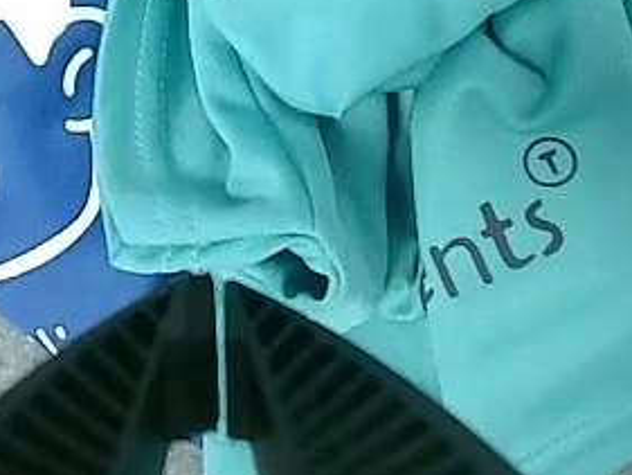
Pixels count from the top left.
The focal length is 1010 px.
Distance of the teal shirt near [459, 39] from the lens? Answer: The depth is 8.5 inches.
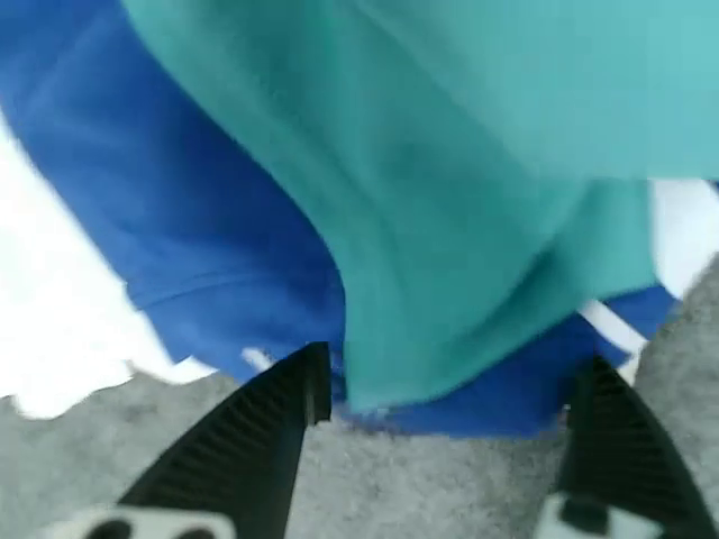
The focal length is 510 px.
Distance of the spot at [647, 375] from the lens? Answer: The depth is 7.7 inches.
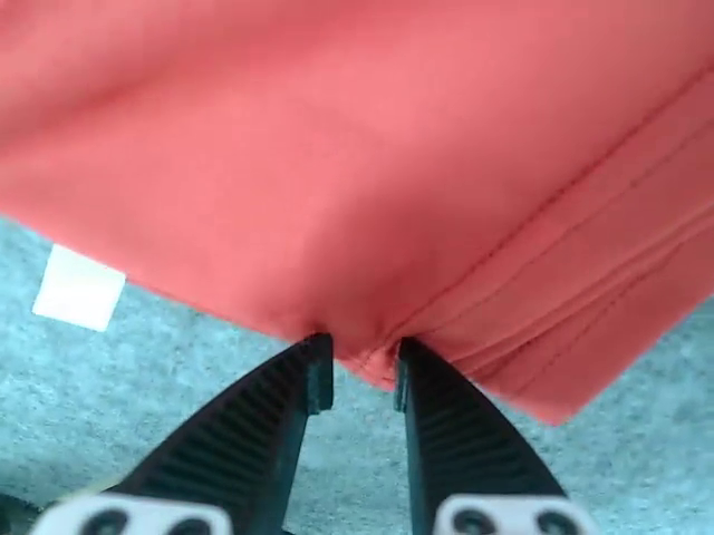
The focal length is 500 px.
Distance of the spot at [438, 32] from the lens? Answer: The depth is 3.3 inches.
